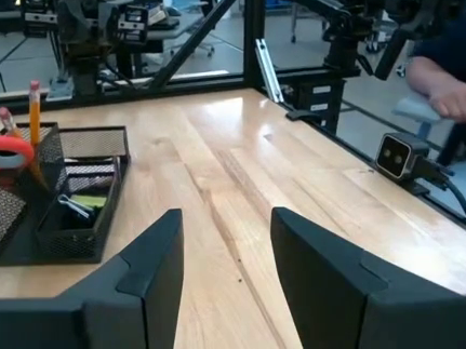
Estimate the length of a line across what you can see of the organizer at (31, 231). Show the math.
Physical size ≈ 13.8 cm
Edge pixels: (44, 123), (48, 263)
Size in pixels = √((48 − 44)² + (263 − 123)²) = 140 px
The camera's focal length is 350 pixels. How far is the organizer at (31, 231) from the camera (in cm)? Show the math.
Depth = focal length × physical size / size in pixels = 350 × 13.8 / 140 = 34.5 cm
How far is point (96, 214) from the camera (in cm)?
36.0
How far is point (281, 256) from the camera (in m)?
0.095
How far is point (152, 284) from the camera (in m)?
0.064
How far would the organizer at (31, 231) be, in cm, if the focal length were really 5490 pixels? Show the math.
Depth = focal length × physical size / size in pixels = 5490 × 13.8 / 140 = 541.2 cm
